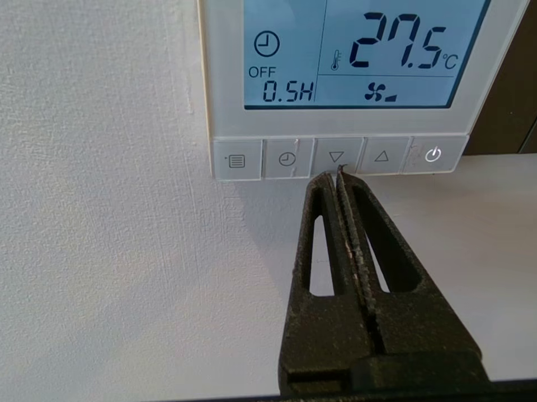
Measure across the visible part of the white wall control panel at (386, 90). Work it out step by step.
Physical size ≈ 8.8 cm
Opposite edges: (205, 90), (489, 90)
Apparent size = 489 − 205 = 284 px
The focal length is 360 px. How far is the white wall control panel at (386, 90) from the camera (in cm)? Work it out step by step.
Depth = focal length × physical size / apparent size = 360 × 8.8 / 284 = 11.2 cm
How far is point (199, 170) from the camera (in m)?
0.14
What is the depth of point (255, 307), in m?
0.19
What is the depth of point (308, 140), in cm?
11.4
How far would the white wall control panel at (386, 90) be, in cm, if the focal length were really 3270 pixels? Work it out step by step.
Depth = focal length × physical size / apparent size = 3270 × 8.8 / 284 = 101.3 cm
